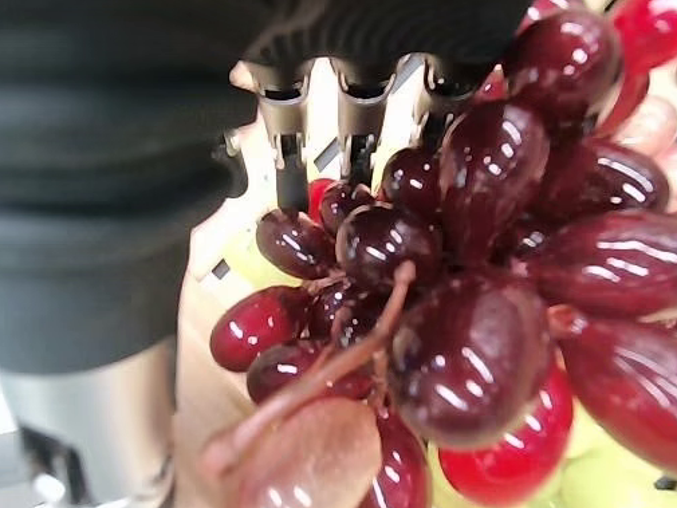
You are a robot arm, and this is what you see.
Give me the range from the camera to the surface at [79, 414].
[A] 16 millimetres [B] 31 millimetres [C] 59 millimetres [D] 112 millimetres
C
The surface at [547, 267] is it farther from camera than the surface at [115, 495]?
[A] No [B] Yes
B
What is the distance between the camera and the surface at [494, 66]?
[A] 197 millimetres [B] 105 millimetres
B
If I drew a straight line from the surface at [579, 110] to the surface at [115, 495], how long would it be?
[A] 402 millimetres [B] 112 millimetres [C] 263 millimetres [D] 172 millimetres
B
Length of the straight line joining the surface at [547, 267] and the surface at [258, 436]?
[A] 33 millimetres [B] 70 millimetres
B
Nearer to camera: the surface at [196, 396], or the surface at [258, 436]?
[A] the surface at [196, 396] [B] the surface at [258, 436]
B
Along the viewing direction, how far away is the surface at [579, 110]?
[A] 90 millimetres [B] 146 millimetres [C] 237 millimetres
A
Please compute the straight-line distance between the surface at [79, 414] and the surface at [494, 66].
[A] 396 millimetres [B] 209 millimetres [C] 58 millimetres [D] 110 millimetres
D
